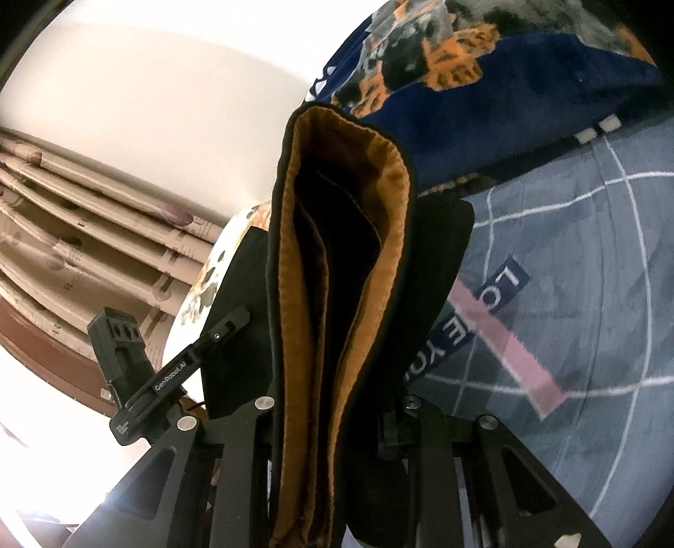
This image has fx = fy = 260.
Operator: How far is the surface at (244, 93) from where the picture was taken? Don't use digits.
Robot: Thirty-six centimetres
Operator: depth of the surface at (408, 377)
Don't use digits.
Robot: Seventeen centimetres
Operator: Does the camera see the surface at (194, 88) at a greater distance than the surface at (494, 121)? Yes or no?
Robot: Yes
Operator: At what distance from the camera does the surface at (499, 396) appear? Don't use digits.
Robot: Eleven centimetres
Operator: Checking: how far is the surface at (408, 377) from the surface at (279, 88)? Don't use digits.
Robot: Forty-six centimetres
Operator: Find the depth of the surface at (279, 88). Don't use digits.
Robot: Thirty-four centimetres
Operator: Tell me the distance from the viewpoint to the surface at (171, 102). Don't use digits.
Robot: Thirty-eight centimetres
